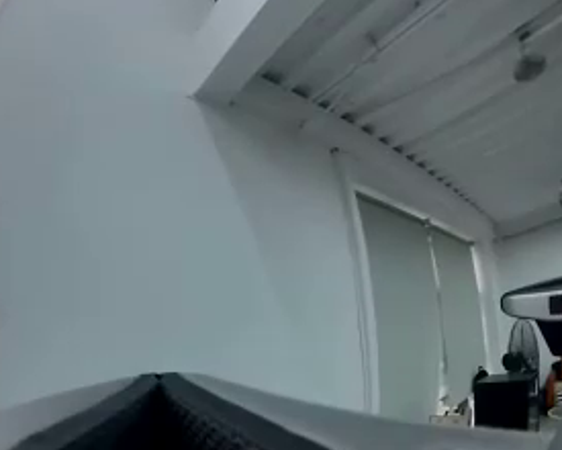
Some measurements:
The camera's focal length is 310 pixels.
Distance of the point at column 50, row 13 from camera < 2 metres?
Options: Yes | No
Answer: Yes
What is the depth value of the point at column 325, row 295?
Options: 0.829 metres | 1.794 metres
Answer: 1.794 metres
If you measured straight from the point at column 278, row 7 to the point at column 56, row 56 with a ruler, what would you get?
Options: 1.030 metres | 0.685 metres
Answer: 1.030 metres
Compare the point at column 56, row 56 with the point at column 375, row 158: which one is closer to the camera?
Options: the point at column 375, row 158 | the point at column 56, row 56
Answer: the point at column 56, row 56
